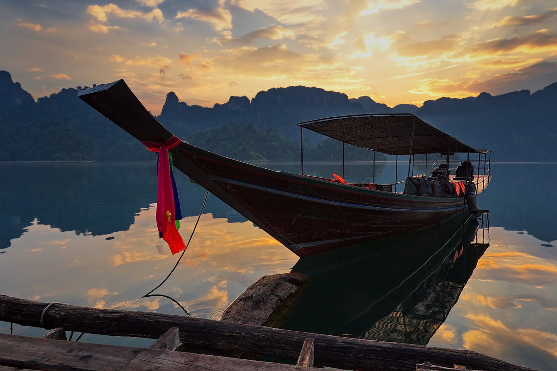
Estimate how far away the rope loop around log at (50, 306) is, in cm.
257.4
